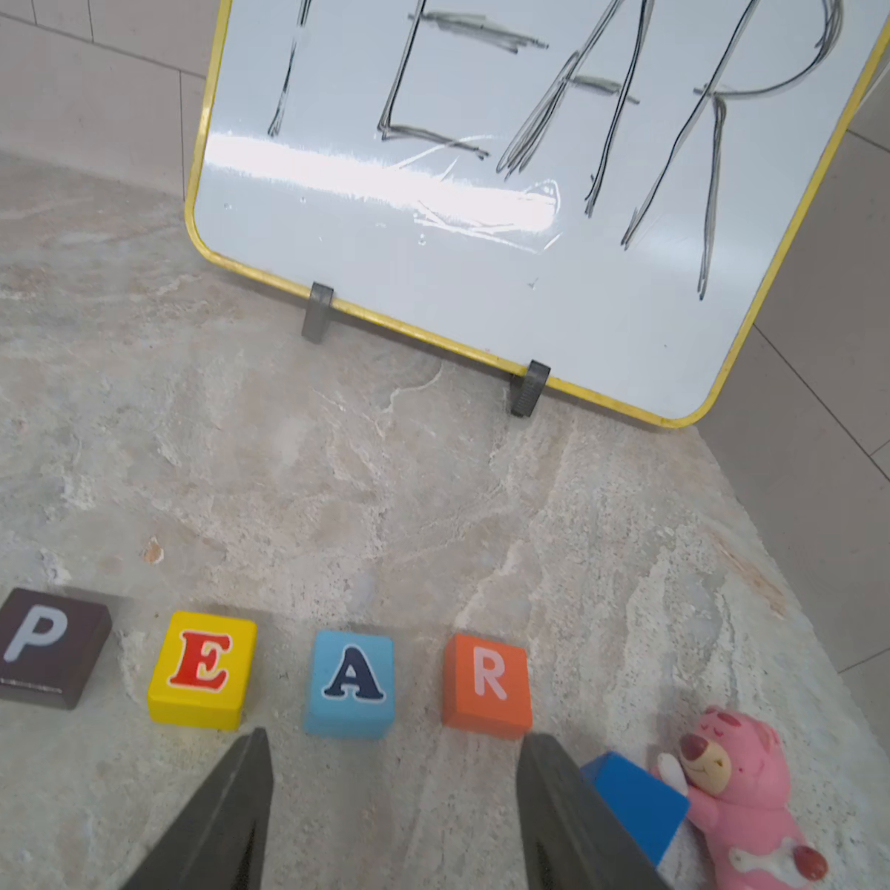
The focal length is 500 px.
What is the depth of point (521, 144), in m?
0.290
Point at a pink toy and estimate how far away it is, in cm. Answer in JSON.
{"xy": [733, 755], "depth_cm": 18.0}
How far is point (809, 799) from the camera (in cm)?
21.1
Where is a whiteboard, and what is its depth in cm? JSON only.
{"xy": [535, 174], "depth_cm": 29.4}
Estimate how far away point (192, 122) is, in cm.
39.5
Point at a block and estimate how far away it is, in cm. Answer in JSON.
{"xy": [30, 662], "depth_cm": 15.7}
